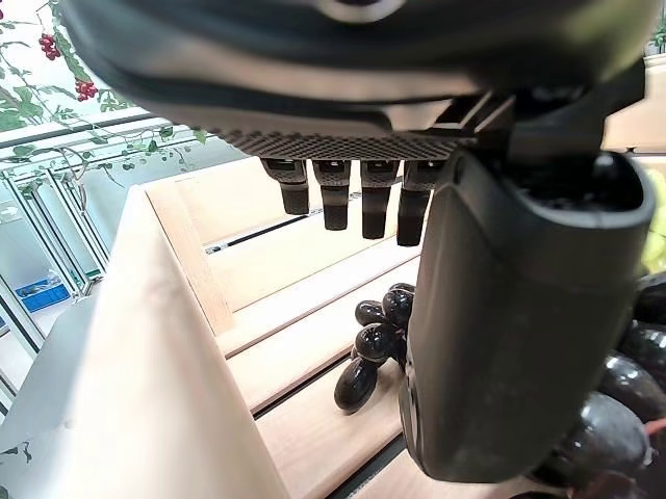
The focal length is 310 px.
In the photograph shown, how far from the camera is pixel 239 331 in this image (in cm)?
26.7

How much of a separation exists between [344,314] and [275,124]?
0.206m

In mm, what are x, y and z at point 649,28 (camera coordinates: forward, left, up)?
(44, -43, 33)

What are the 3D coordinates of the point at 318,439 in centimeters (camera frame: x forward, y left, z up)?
(15.9, 1.5, -9.0)

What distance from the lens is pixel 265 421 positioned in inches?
6.96

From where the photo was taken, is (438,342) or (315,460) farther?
(315,460)

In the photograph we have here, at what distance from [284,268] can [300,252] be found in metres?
0.023

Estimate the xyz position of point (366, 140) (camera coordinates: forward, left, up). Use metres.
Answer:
(0.068, -0.004, 0.026)

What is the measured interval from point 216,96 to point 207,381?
0.224 feet

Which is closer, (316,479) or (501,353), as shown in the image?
(501,353)

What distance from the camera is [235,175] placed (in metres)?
0.283

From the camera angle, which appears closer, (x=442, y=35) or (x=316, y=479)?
(x=442, y=35)

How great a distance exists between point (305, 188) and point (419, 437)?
0.357ft

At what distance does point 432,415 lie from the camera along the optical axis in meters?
0.077

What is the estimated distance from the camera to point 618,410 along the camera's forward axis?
10.5 cm

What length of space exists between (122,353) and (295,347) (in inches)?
6.39

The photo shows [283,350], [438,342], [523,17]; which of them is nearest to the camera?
[523,17]

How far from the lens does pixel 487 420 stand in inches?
2.66

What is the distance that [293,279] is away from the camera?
0.322 m

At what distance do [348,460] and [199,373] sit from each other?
0.313 feet

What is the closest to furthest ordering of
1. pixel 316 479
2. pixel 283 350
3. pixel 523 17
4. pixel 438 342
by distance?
pixel 523 17 < pixel 438 342 < pixel 316 479 < pixel 283 350

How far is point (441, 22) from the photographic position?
0.141 ft

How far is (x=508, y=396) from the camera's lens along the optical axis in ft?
0.209
